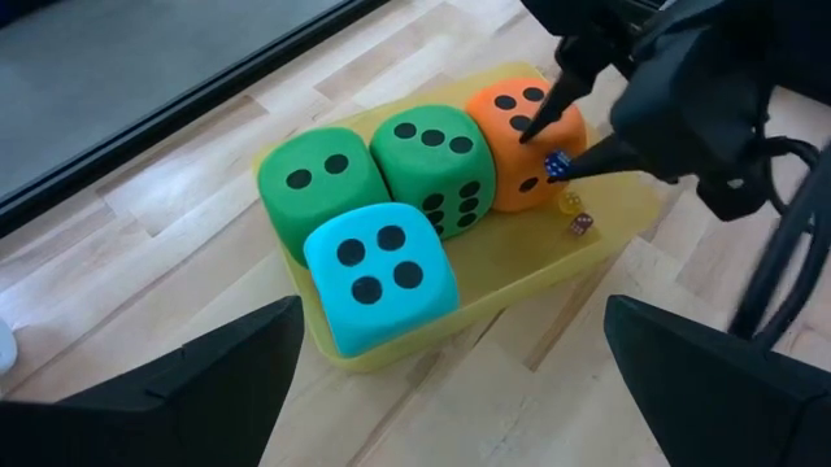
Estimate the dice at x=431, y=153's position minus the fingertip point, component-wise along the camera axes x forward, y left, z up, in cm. (18.6, 0.1, 7.8)
